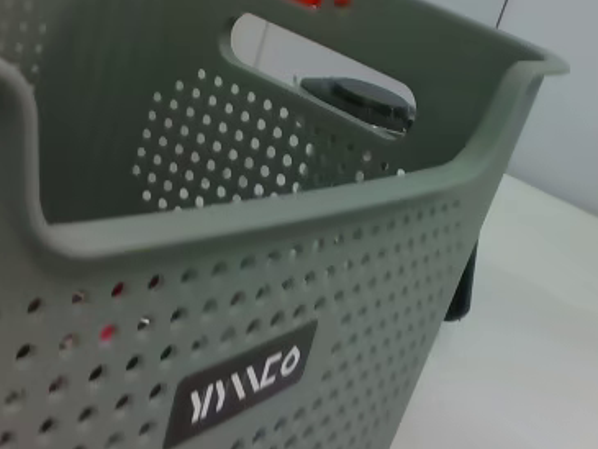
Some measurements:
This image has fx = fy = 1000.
Query: What distance is point (130,48) from the camera at (cm)? Leave out the unit.
Result: 49.7
Query: What's the distance from my viewpoint to point (349,13) (cm)? Leave out the unit.
Result: 44.7
Query: I need to know: is point (362,313) over 20 cm from the camera? Yes or no?
Result: Yes
Query: What's the 3D distance point (354,176) to point (362,313) (cm)? Leave out the unit.
Result: 14.7
